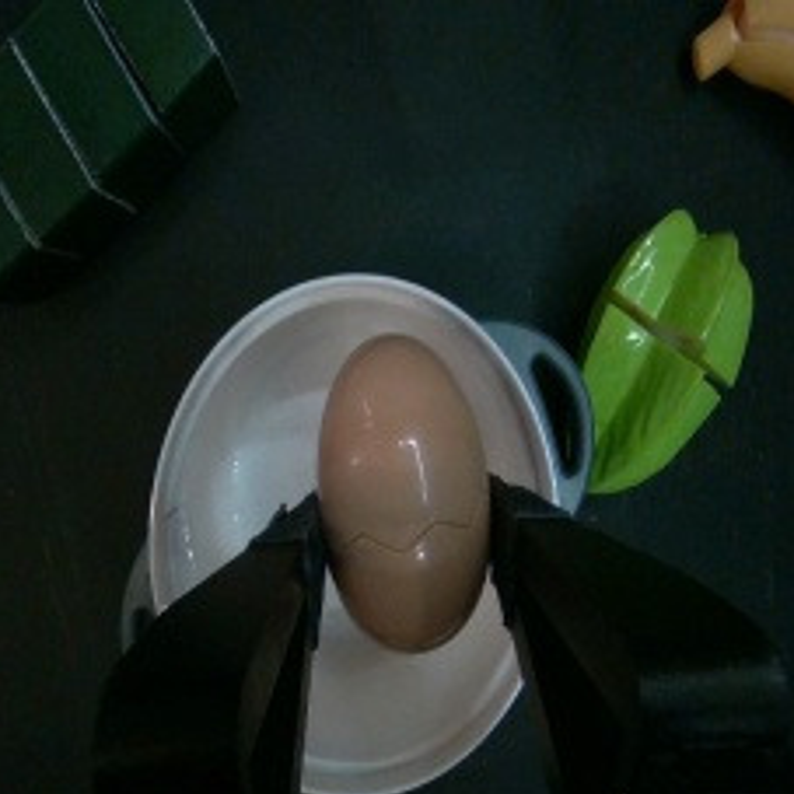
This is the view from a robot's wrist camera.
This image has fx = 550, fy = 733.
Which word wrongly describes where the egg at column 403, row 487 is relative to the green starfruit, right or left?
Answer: right
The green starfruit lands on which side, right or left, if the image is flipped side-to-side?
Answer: left
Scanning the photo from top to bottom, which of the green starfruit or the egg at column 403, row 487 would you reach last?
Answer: the egg
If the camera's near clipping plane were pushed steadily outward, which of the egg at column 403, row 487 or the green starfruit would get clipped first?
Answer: the egg
